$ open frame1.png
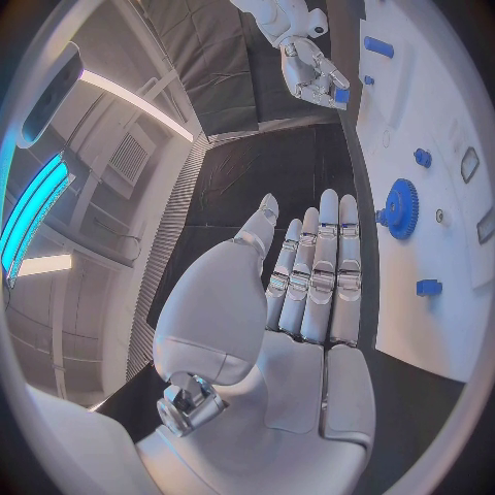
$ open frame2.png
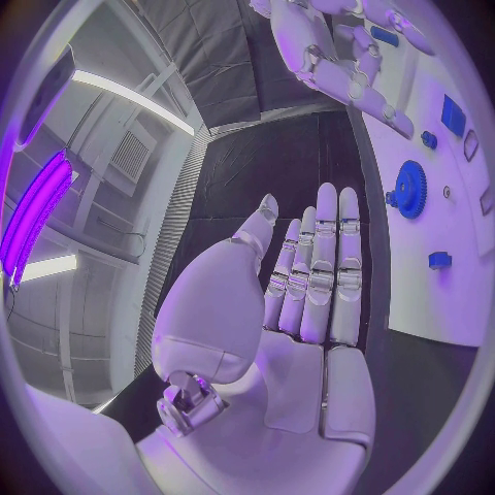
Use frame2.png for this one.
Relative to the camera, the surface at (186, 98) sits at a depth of 194.8cm.
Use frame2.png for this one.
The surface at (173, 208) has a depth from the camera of 137.0cm.
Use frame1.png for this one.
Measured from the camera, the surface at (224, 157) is 120.6cm away.
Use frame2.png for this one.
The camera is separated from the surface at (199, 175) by 128.2cm.
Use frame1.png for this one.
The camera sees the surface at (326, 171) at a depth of 69.7cm.
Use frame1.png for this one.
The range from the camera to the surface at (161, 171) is 171.2cm.
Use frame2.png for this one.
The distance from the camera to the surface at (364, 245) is 51.2cm.
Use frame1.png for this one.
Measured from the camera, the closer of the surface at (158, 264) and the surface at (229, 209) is the surface at (229, 209).
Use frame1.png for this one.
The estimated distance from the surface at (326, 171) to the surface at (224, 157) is 91.6cm.
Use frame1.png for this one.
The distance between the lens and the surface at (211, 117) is 110.6cm.
